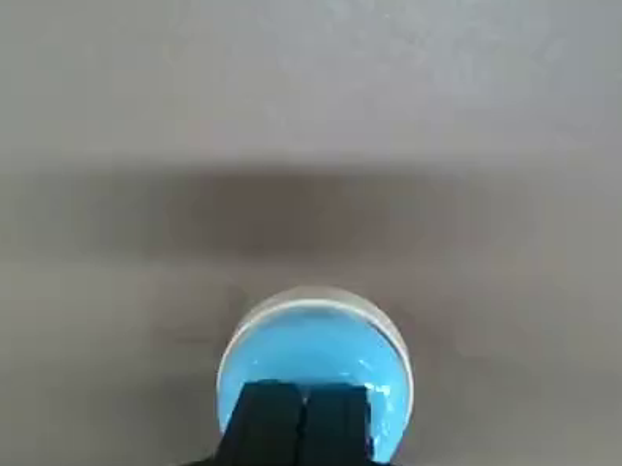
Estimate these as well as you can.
Find the distance between the spot at pixel (223, 90) and the camera.
a: 186 mm
b: 290 mm
Answer:
a: 186 mm
Depth reading at the blue bell at (316, 360)?
a: 361 mm
b: 173 mm
c: 250 mm
Answer:
b: 173 mm
Determine whether the spot at pixel (164, 277) is located at a distance greater than 120 mm from the camera.
a: Yes
b: No
Answer:
a: Yes
Please tell me the depth of the spot at pixel (507, 372) as seen from the camera.
a: 415 mm
b: 199 mm
Answer:
b: 199 mm
